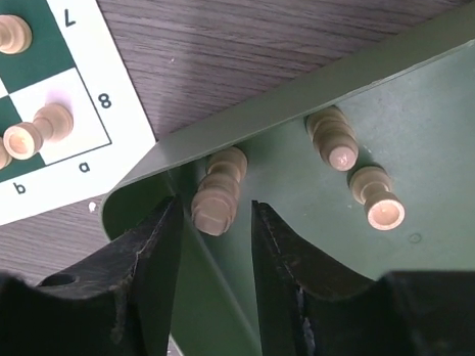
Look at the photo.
which way sideways does the green tray @ (443, 101) need to go in the picture to line up with the gripper?
=> Left.
Would the fingertips overshoot the green tray @ (443, 101) if the gripper advanced 9 centimeters?
=> Yes.
